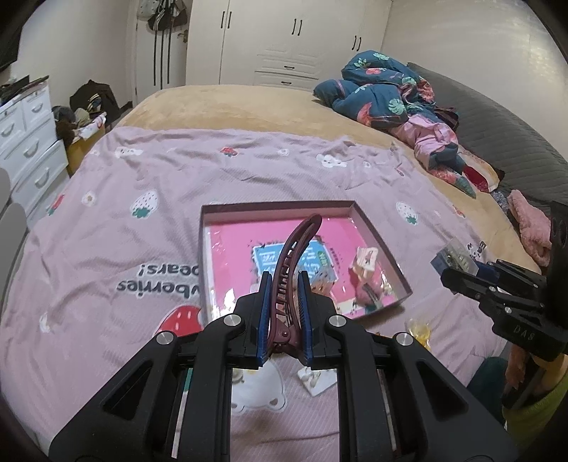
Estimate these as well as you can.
the bundled blue quilt at <383, 89> depth from viewpoint = 38.6 inches
the shallow box at <277, 207> observed depth = 15.5 inches
point <250, 78> z-depth = 82.0 inches
